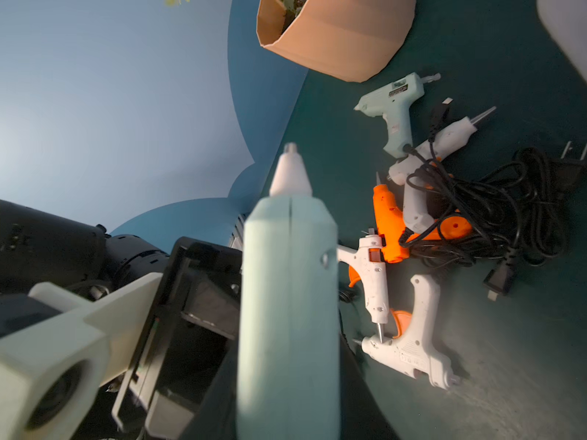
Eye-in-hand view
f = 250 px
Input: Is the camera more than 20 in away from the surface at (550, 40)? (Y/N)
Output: N
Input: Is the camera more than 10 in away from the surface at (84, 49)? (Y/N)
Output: Y
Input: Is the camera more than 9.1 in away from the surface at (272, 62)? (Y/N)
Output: Y
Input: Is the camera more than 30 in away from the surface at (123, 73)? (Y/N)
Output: N
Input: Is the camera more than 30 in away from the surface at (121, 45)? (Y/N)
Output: N
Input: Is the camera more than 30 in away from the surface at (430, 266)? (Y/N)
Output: N
